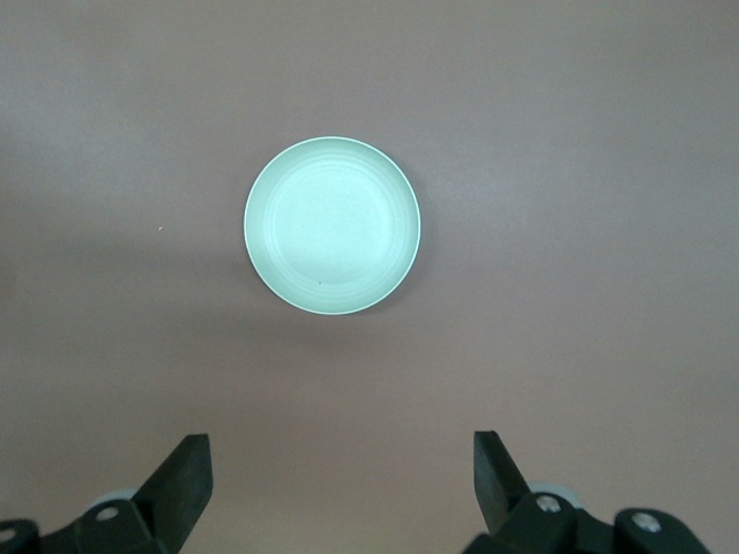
Estimate the green plate's real width, not how big it looks in the image.
(a) 33 cm
(b) 10 cm
(c) 22 cm
(d) 15 cm
Answer: (c)
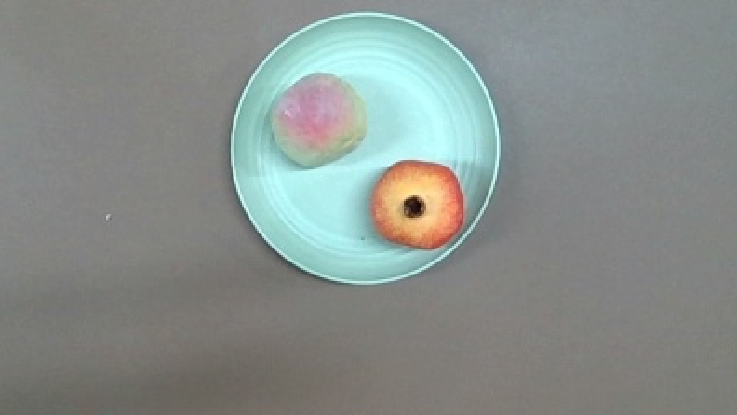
Estimate the peach-like fruit at (419,194)'s real width, not how big it looks in the image.
(a) 30 cm
(b) 63 cm
(c) 14 cm
(d) 7 cm
Answer: (d)
